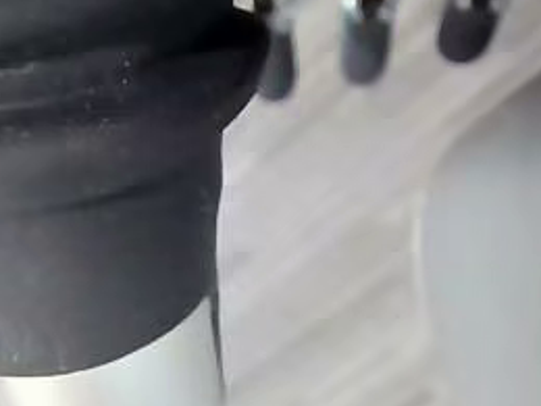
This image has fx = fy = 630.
> The spot at pixel (1,363) — depth?
6.9cm
> At what distance from the camera does the spot at pixel (48,230) appear?
6.3cm
> Guess how far the spot at pixel (196,354) is from the lens.
8.0cm
> So how far away from us is the spot at pixel (146,246) in this picture?
6.8cm
> What's the distance to the spot at pixel (115,394) from the camera position?
7.3cm
> Estimate how far from the lens the spot at pixel (194,236) is.
7.2cm
> Tell me how far into the scene the spot at pixel (15,40) sits, measured from the camera.
5.4cm
